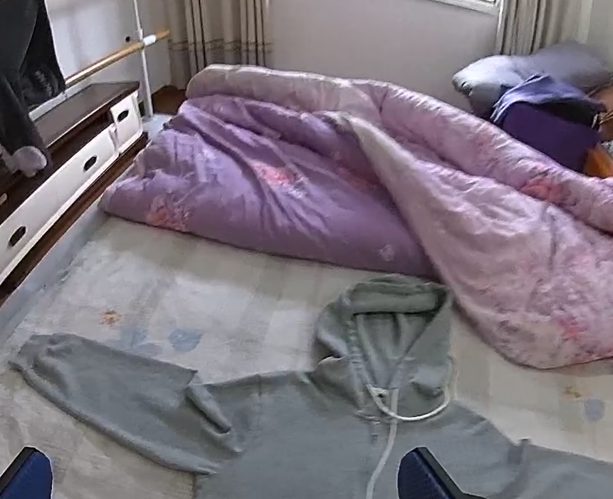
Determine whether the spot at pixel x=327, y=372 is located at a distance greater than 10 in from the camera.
yep

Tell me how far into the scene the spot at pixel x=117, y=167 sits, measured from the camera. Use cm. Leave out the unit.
217.4

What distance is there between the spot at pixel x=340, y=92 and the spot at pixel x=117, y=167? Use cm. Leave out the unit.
139.0

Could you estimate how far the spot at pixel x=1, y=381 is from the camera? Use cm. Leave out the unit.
60.7

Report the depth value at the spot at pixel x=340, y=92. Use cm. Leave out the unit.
133.7

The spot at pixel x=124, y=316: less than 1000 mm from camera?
yep

